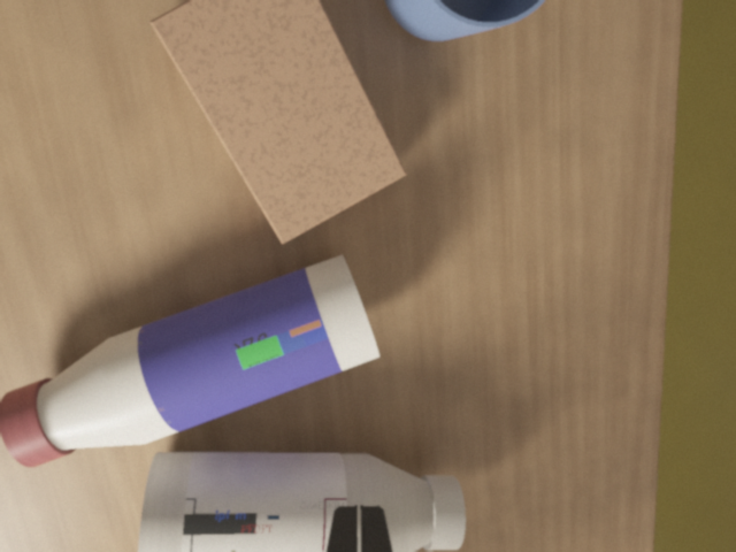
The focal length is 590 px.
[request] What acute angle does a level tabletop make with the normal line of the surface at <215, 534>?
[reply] about 69°
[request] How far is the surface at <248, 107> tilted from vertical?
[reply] about 90°
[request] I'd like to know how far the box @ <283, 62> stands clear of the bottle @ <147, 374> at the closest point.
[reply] about 1.3 cm
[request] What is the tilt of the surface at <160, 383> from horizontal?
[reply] about 16°
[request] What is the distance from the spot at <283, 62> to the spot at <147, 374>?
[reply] about 11.6 cm
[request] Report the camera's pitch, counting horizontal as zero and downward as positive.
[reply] about 72°
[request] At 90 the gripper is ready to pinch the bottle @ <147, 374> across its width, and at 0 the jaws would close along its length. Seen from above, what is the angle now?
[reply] about 18°
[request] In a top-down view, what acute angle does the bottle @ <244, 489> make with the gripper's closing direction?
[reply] about 6°
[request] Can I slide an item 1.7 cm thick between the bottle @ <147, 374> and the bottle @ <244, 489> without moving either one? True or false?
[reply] false
